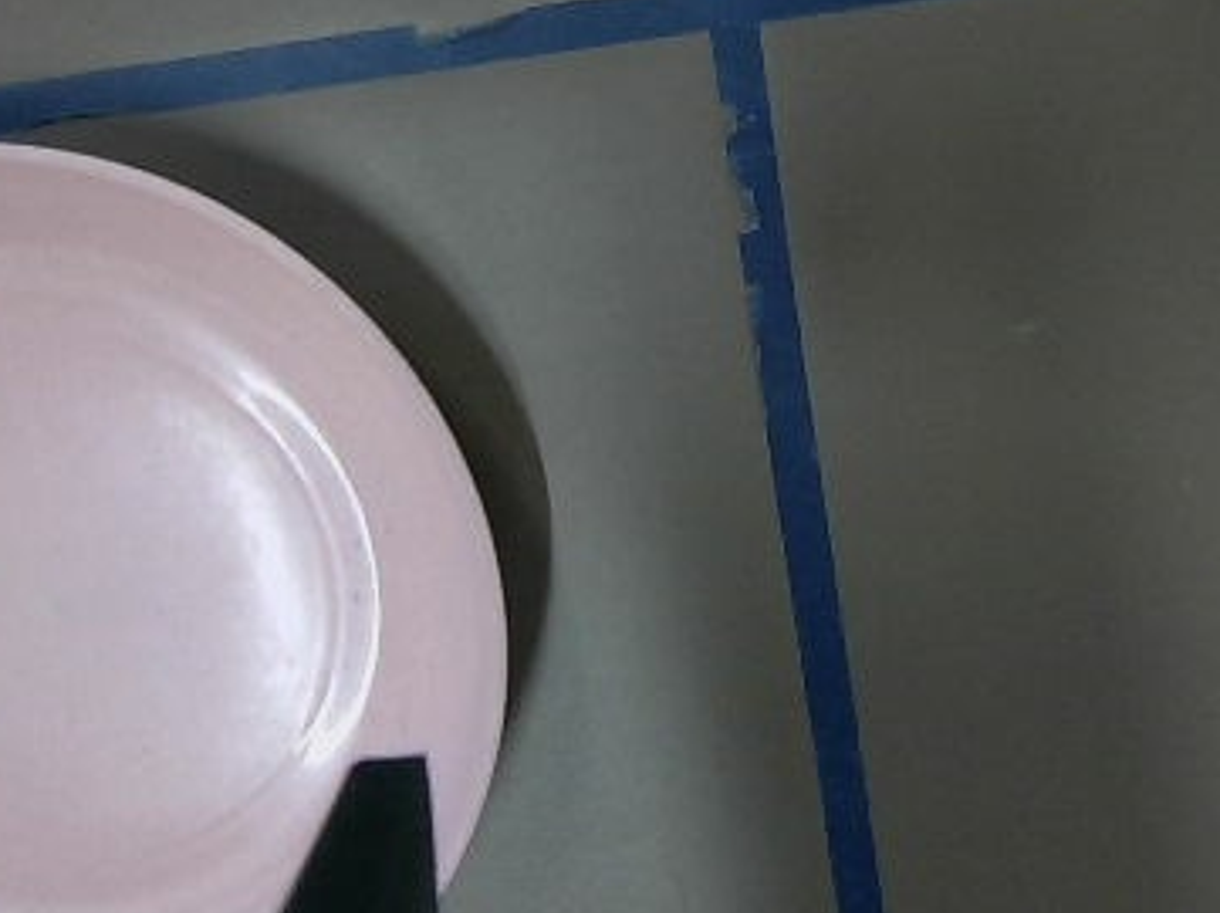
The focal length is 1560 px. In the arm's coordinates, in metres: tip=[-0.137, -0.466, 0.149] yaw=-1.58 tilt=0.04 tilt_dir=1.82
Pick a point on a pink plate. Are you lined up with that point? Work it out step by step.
Pink plate: pixel (59, 532)
Spot straight below the gripper: (812, 440)
Error right in the image ≈ -0.155 m
Error up in the image ≈ -0.018 m
Image right, in the arm's axes = (cos(yaw), sin(yaw)) = (cos(-1.58), sin(-1.58)) = (-0.009, -1.000)
Image up, in the arm's axes = (-sin(yaw), cos(yaw)) = (1.000, -0.009)
Move = error right × image right + error up × image up = -0.155 × (-0.009, -1.000) + (-0.018) × (1.000, -0.009) = (-0.017, 0.155) m
Goal = tip + move = (-0.137, -0.466) + (-0.017, 0.155) = (-0.154, -0.311) m
Length of the move = √((-0.017)² + 0.155²) = 0.156 m
Lined up (within 0.02 m)? 0.156 ≥ 0.02, so no
